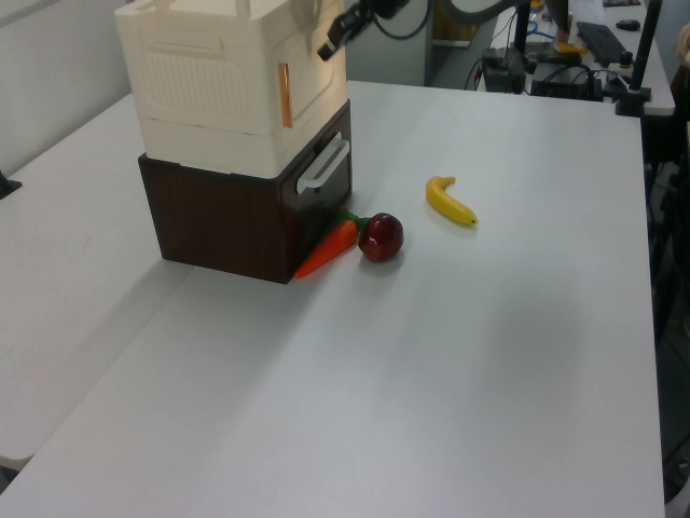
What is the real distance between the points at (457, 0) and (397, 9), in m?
0.166
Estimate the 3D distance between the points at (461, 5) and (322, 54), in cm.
29.5
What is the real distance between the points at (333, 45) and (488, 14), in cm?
29.2
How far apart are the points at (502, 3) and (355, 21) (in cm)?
24.9
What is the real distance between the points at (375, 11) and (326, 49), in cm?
11.6
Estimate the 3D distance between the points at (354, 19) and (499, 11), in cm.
24.5
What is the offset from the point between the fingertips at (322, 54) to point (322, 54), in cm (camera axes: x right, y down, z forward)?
0.0, 0.4, -1.4
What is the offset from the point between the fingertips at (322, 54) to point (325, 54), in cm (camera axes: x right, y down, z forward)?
0.4, 0.5, -1.7
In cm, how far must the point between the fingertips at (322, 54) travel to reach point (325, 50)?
1.9
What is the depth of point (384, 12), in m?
0.991
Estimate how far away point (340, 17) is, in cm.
98.9
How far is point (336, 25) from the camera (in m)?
1.000
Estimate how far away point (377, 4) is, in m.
0.982
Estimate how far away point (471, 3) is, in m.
0.844
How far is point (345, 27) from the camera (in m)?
0.991
